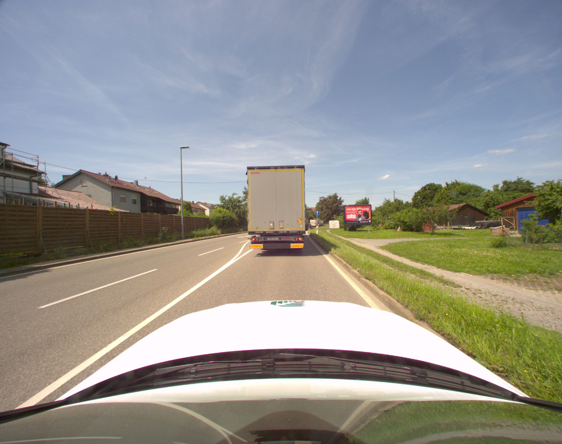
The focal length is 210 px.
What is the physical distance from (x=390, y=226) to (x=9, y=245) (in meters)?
41.9

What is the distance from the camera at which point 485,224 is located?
36.2 meters

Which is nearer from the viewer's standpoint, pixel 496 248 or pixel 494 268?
pixel 494 268

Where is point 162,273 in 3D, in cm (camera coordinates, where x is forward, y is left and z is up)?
(646, 376, -161)

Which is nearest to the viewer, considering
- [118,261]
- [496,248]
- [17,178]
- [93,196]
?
[118,261]

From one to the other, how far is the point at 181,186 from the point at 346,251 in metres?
15.6

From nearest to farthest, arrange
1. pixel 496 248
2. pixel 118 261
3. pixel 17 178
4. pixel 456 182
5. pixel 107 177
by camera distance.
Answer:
pixel 118 261, pixel 496 248, pixel 17 178, pixel 107 177, pixel 456 182

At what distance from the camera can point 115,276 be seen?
20.0 feet

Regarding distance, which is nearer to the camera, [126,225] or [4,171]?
[126,225]

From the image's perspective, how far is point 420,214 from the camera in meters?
25.3

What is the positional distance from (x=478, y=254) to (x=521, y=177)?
6520 cm

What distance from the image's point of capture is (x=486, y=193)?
42.2 meters

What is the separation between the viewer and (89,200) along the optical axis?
2777 cm

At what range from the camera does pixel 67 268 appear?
24.3 feet

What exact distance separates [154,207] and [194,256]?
131 ft

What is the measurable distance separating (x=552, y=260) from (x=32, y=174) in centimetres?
3912

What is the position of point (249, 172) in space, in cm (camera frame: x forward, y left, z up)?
(937, 160, 213)

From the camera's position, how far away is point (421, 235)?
25440mm

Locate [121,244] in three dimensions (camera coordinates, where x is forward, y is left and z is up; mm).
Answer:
(11896, 9247, -1348)

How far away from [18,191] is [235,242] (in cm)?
2269

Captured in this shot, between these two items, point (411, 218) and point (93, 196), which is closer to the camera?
point (411, 218)

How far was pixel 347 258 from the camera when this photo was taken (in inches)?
287

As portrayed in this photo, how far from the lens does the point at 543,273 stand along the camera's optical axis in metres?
7.11
